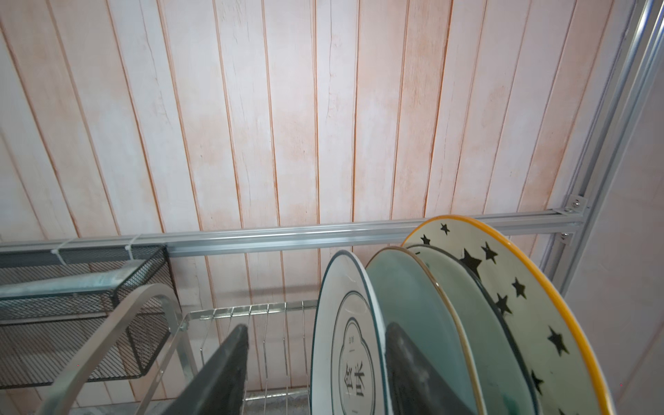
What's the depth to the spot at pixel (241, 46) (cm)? 34.4
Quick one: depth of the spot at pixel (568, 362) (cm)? 11.9
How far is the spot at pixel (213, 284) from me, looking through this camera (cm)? 46.5
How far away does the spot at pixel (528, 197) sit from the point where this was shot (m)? 0.458
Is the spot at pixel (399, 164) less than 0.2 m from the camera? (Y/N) N
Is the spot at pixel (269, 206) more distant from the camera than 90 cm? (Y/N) N
